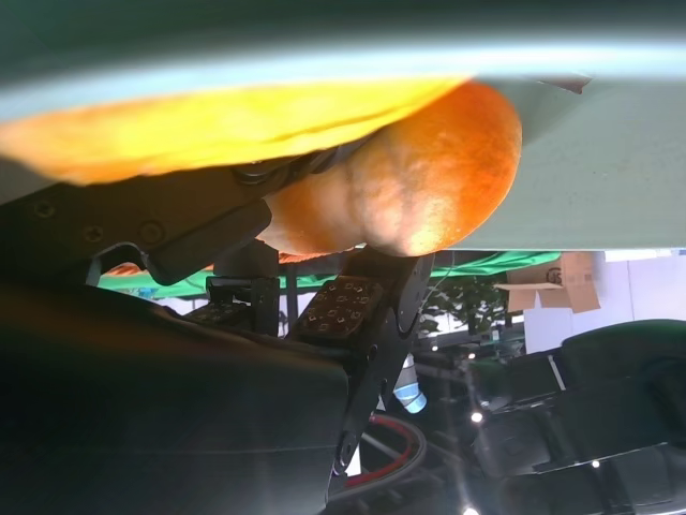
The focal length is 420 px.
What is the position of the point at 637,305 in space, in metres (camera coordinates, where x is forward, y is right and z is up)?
(2.091, 1.461, -0.247)

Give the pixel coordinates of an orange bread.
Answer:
[418, 182]

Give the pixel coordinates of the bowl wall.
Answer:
(600, 161)

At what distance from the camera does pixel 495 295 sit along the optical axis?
4.308 metres

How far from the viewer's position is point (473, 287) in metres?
4.326

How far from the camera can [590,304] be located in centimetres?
215.4

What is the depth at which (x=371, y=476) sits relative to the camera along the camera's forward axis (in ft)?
15.096

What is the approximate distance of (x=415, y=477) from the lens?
4.475 m

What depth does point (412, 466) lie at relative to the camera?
4704 mm

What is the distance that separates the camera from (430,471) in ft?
14.927

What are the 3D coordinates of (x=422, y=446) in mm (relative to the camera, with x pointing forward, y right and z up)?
(5088, 907, -2333)

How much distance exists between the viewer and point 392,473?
4612 mm
